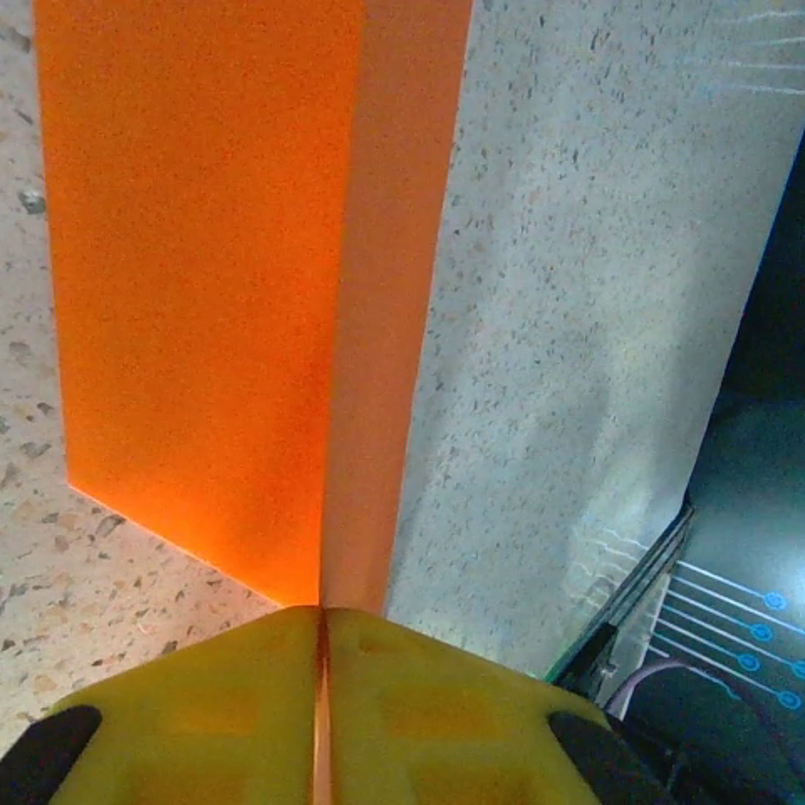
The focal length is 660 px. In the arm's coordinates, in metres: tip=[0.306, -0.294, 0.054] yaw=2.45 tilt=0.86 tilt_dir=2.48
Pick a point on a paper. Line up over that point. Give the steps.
Paper: pixel (212, 284)
Going straight down, the gripper lands at: (146, 524)
Gap right in the image ~ -0.001 m
Gap up in the image ~ 0.050 m
Image right, in the arm's axes = (cos(yaw), sin(yaw)) = (cos(2.45), sin(2.45)) = (-0.770, 0.638)
Image up, in the arm's axes = (-sin(yaw), cos(yaw)) = (-0.638, -0.770)
Move = gap right * image right + gap up * image up = -0.001 * (-0.770, 0.638) + 0.050 * (-0.638, -0.770) = (-0.031, -0.039) m
Target = tip + move = (0.306, -0.294) + (-0.031, -0.039) = (0.275, -0.333) m
Distance to move = sqrt((-0.031)**2 + (-0.039)**2) = 0.050 m
Lined up to begin with (within 0.02 m)? 0.050 >= 0.02, so no
